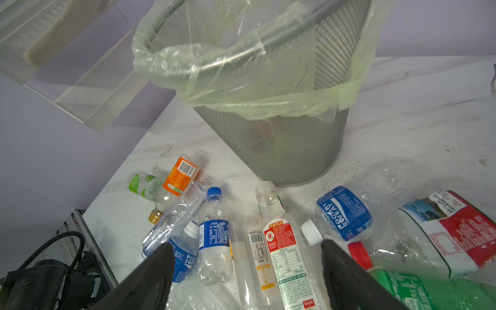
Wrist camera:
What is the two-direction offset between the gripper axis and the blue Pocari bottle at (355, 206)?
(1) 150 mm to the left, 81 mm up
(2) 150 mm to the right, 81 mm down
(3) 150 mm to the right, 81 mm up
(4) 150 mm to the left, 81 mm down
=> (2)
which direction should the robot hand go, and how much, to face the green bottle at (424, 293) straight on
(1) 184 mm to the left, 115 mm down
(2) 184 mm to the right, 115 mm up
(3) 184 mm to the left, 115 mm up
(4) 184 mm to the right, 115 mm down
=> (4)
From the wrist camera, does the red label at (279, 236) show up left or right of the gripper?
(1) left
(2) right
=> (2)
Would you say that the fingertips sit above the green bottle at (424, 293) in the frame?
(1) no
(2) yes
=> (2)
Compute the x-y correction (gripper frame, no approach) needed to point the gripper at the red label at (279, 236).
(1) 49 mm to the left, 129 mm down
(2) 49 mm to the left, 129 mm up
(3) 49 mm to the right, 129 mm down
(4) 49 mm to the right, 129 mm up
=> (3)
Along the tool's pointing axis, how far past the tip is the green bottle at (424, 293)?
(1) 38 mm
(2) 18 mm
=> (1)
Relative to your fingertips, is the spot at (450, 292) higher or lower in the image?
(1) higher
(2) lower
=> (2)
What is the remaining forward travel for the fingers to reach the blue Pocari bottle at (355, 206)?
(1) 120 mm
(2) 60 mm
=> (1)
